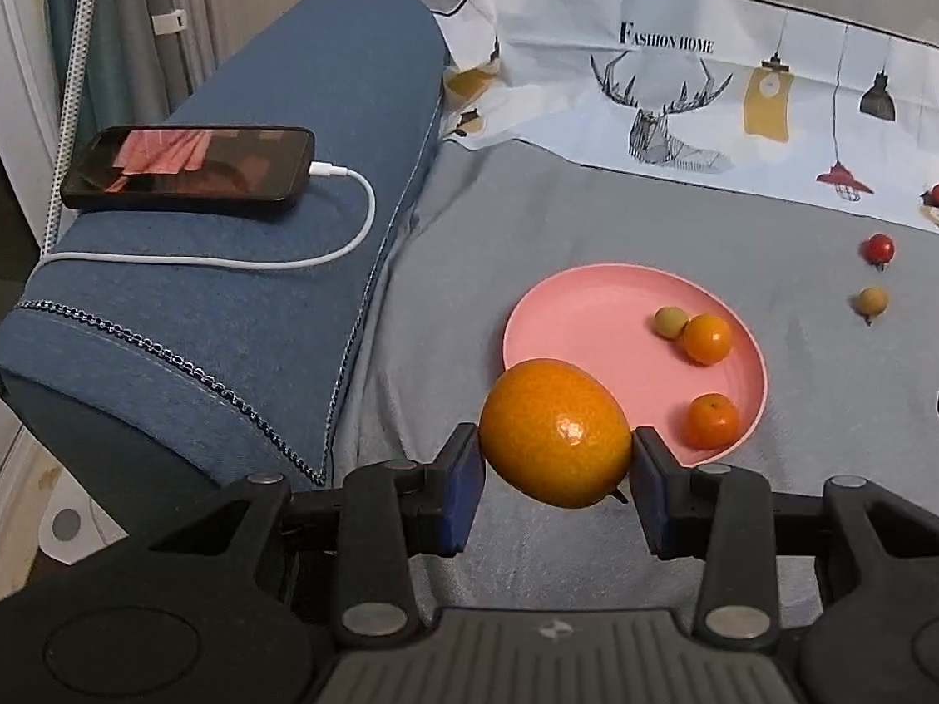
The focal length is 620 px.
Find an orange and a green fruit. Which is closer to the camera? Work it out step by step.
Orange: pixel (555, 433), depth ~ 12.9 cm
Green fruit: pixel (670, 321), depth ~ 48.9 cm
Depths: 12.9 < 48.9
Closer to the camera: orange
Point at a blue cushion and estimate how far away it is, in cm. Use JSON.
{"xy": [227, 370], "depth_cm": 26.6}
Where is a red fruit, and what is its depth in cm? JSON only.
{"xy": [878, 249], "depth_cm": 59.7}
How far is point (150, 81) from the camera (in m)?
0.71
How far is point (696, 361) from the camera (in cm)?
47.8
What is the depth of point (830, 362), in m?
0.50
